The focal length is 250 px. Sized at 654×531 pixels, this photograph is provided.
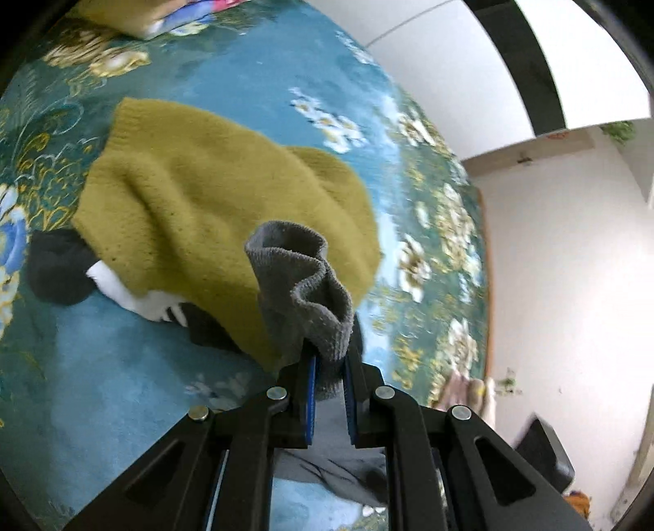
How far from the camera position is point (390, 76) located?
78.1cm

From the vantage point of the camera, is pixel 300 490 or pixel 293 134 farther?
pixel 293 134

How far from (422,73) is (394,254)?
3.696 ft

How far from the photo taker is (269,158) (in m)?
0.26

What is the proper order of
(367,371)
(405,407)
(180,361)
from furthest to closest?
(180,361), (367,371), (405,407)

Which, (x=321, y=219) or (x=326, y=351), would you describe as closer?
(x=326, y=351)

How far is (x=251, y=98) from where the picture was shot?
1.155 ft

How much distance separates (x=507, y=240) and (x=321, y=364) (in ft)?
8.46

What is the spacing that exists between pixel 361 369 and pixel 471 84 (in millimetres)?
1525

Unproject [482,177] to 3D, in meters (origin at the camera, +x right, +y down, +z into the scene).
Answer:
(1.750, -1.135, 2.261)

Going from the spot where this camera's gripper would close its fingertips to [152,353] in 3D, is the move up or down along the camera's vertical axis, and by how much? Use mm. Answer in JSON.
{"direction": "down", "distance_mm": 52}

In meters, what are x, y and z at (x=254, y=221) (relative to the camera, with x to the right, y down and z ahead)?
(-0.070, -0.055, 0.233)

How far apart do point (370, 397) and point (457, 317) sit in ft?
2.74

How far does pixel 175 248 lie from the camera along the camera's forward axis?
210 mm

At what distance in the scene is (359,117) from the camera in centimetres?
55.6

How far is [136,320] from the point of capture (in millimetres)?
220

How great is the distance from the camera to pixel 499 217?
2.05 metres

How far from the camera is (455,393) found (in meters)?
0.67

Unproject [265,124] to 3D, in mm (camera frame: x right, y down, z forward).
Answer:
(-105, -265, 367)

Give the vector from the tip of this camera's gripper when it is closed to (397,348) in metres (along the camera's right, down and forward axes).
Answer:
(0.157, 0.119, 0.391)

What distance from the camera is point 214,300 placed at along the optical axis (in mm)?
220

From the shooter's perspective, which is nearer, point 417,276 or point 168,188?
point 168,188

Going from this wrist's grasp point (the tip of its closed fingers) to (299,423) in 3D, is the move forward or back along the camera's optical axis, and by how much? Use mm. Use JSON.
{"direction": "back", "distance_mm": 63}

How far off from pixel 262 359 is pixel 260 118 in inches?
15.07

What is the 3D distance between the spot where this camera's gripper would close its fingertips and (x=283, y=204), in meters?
0.17

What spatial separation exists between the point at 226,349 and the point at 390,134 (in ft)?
2.33

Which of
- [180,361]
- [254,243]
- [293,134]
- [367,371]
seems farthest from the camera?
[293,134]
